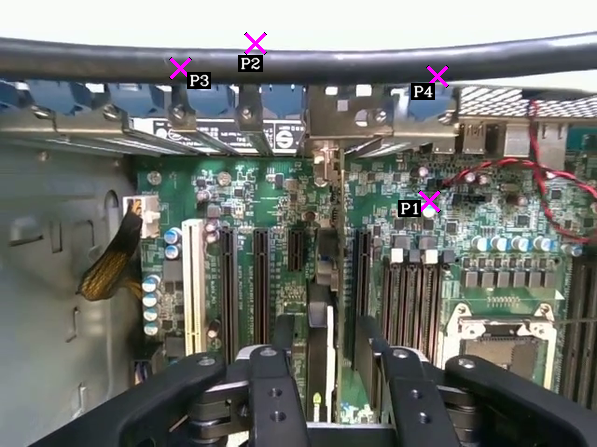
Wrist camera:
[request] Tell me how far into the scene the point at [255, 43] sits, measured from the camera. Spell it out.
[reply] Seven centimetres
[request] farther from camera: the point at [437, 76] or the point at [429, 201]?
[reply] The point at [429, 201]
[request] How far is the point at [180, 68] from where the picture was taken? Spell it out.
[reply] Seven centimetres
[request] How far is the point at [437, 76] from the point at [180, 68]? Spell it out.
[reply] Five centimetres
